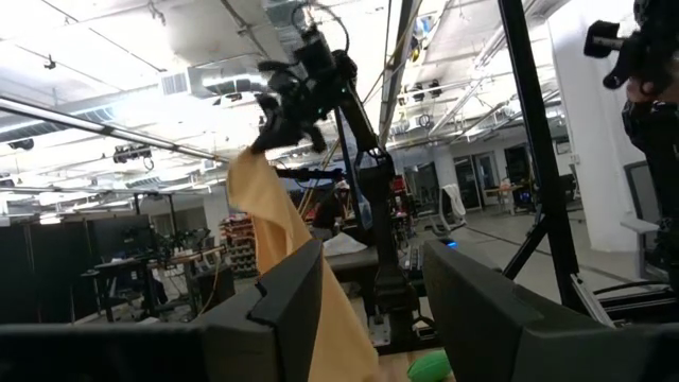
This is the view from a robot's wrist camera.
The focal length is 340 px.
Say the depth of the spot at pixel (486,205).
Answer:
From the lens, the spot at pixel (486,205) is about 5.450 m away.
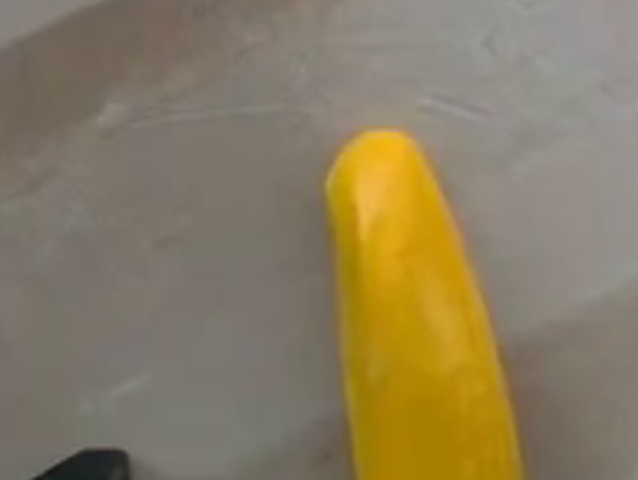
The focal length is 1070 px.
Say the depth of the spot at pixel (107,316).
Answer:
From the lens, the spot at pixel (107,316) is about 0.105 m away.
